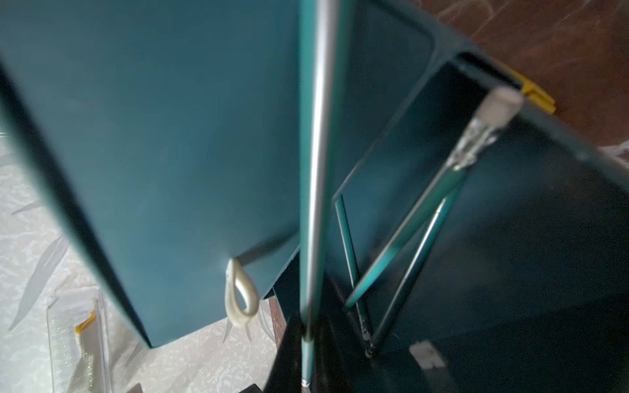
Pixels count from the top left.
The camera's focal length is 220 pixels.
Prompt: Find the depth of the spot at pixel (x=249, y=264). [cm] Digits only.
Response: 10.0

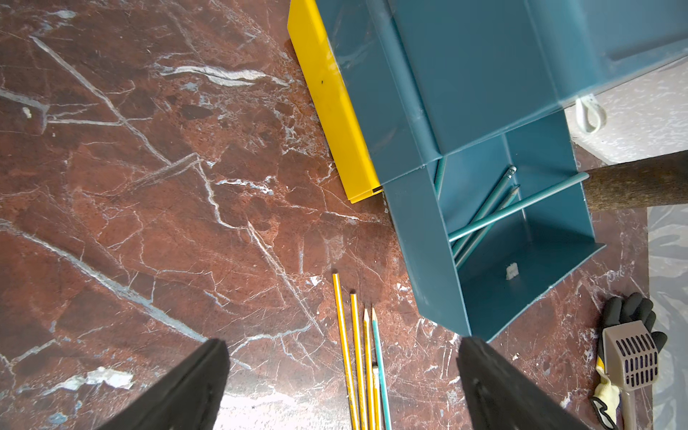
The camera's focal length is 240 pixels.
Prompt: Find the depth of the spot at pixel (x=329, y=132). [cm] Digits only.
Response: 25.7

